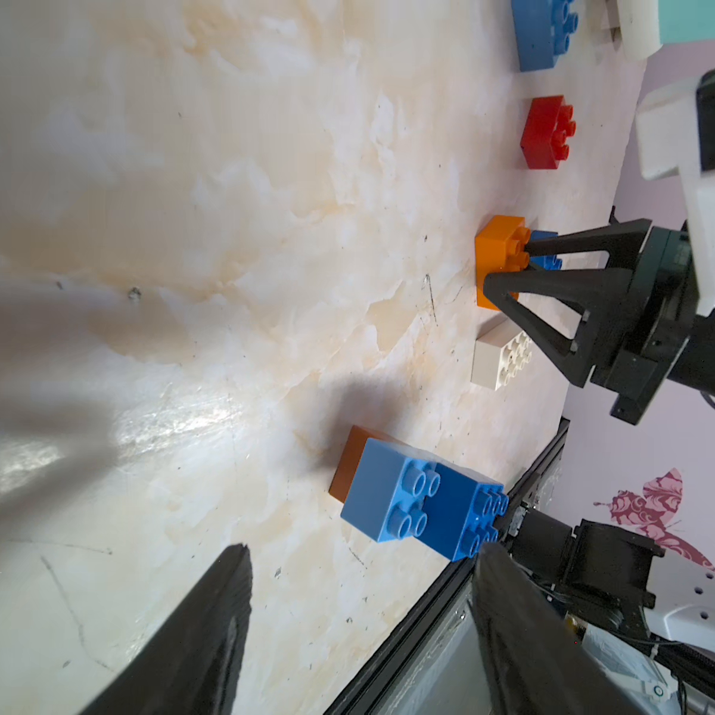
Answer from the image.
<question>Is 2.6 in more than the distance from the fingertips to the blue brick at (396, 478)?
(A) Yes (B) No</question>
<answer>(A)</answer>
